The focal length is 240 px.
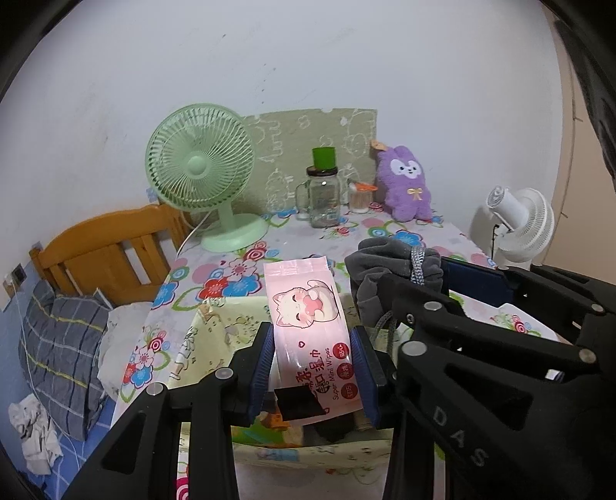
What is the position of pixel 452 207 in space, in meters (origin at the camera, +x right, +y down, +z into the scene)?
(0.518, -0.221, 0.730)

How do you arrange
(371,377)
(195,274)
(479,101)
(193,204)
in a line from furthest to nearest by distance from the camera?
(479,101), (195,274), (193,204), (371,377)

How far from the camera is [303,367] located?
110 millimetres

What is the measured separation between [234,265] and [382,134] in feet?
1.73

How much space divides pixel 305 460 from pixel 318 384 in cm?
6.6

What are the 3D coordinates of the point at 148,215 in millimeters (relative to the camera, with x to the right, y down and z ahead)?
(-480, -157, 569)

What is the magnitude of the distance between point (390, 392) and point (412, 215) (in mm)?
573

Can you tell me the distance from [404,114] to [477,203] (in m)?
0.47

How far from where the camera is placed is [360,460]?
0.11 metres

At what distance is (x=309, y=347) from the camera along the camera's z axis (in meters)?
0.12

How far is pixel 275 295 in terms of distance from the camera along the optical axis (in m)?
0.13

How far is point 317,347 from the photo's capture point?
4.54 inches

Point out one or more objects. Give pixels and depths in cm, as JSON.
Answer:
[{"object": "pale fabric storage box", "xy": [219, 323], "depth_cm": 25.0}]

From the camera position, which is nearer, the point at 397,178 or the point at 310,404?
the point at 310,404

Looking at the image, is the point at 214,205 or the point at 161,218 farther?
the point at 161,218

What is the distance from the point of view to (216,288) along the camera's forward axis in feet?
1.35

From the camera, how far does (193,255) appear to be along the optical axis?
0.51 metres

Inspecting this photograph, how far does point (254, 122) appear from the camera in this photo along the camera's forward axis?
0.52 metres
